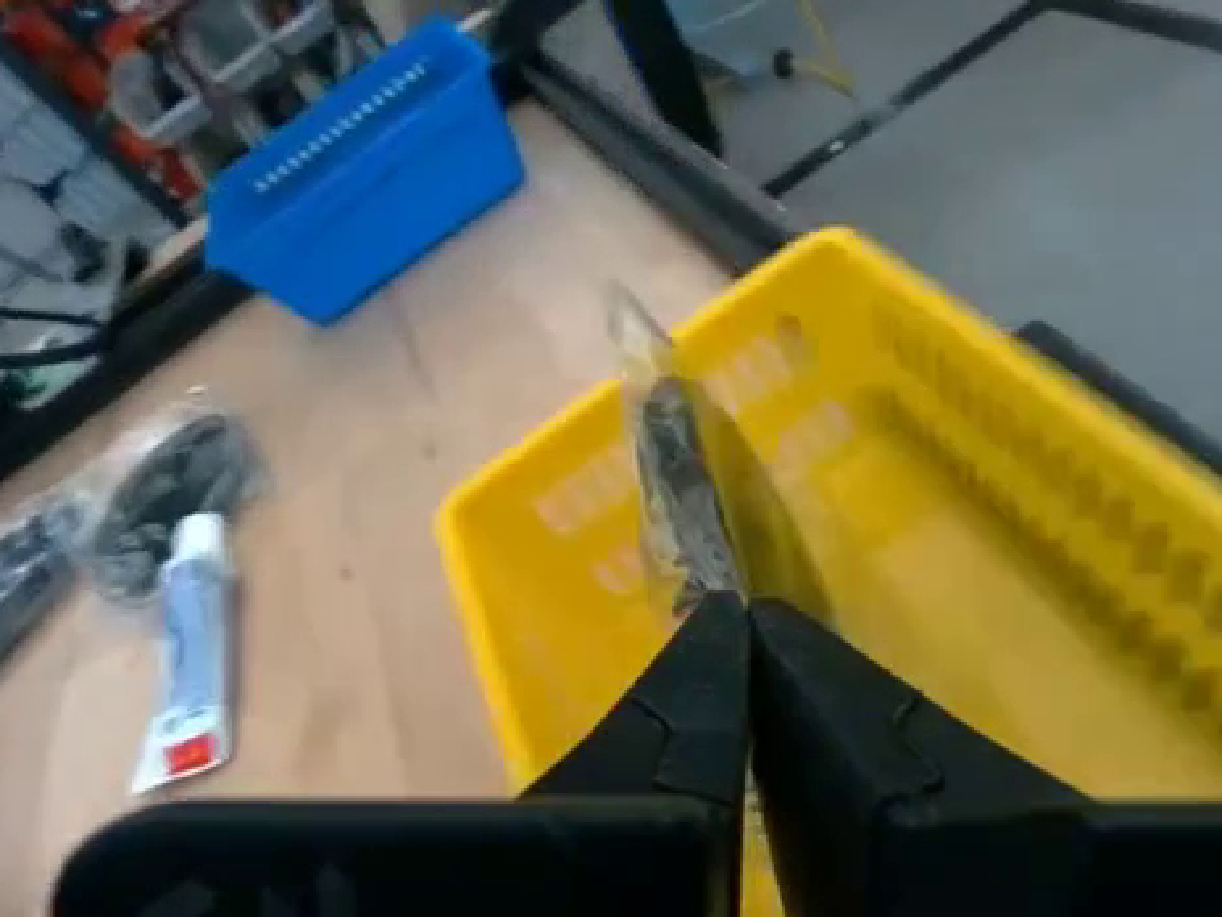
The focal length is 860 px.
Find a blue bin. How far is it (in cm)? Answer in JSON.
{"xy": [377, 172], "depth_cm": 36.8}
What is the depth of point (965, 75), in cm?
175.8
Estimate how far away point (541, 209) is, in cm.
38.2
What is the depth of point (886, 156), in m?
1.727
